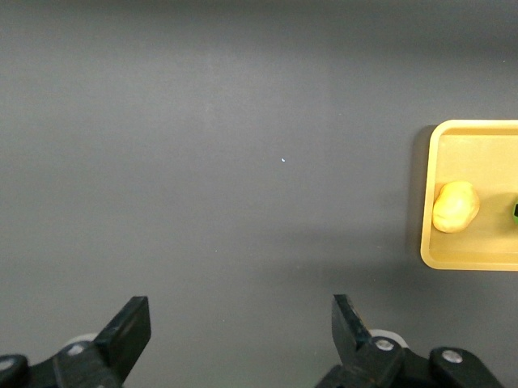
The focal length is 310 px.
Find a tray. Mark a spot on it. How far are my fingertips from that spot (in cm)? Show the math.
Where the fingertips would meet: at (241, 315), depth ≈ 16.4 cm
Tray: at (475, 151), depth ≈ 55.2 cm
Forward = object depth − fingertip depth = 55.2 − 16.4 = 38.8 cm
Right of the fingertips ≈ 39.0 cm
Down from the fingertips ≈ -14.4 cm
Straight-line distance = √(forward² + right² + down²) = √(38.8² + 39.0² + (-14.4)²) = 56.9 cm
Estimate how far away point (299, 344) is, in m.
0.625
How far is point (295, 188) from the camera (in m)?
0.580
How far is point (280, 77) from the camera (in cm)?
55.2
